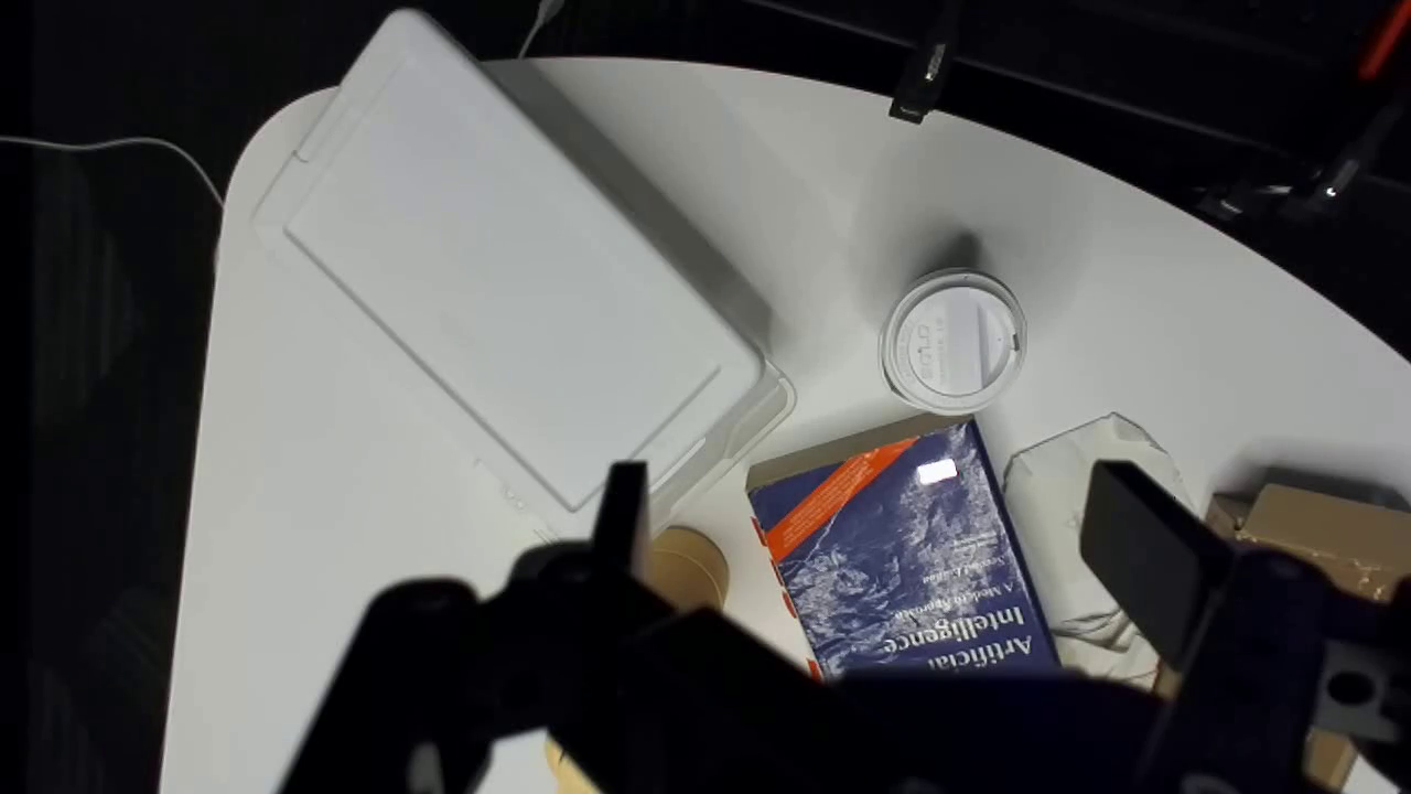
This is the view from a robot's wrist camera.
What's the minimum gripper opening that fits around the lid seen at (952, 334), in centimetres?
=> 8.8 centimetres
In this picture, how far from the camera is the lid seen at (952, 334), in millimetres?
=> 513 millimetres
